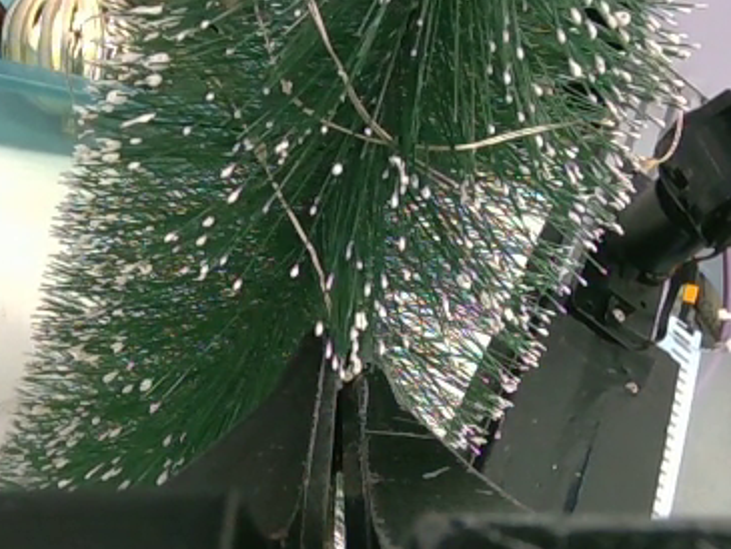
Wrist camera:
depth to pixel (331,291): 14 cm
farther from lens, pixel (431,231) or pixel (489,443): pixel (489,443)
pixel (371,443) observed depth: 9 cm
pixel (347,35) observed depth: 13 cm
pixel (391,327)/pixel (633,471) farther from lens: pixel (633,471)
